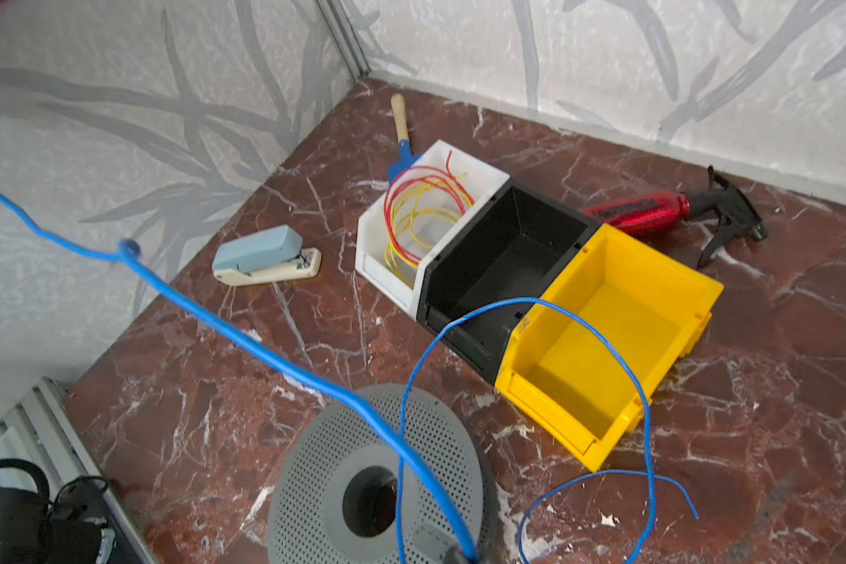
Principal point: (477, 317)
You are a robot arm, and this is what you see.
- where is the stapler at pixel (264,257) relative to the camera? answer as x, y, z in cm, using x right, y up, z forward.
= -27.2, 8.9, 55.6
